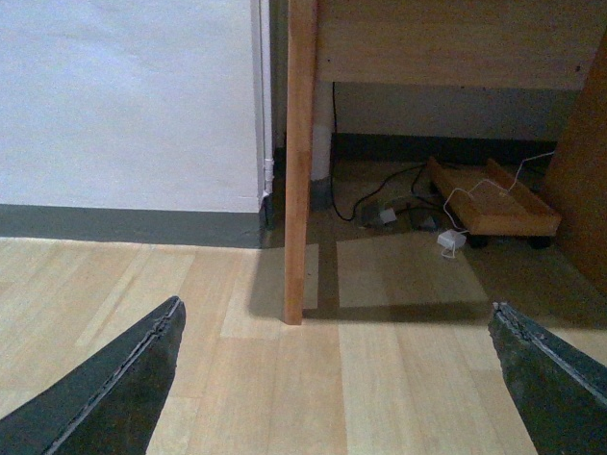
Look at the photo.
Q1. Looking at this photo, what's the depth of the point at (134,444)?
A1. 7.8 centimeters

Q2. Quick one: depth of the point at (391,228)?
A2. 117.3 centimeters

Q3. Given the point at (364,341) and the point at (266,411), return the one farther from the camera.
A3. The point at (364,341)

Q4. The point at (266,411) is how far from the point at (34,418)?
A4. 64.8 centimeters

Q5. Say whether the point at (538,430) is located less than 4 centimeters from the camera that shot this.
A5. Nope

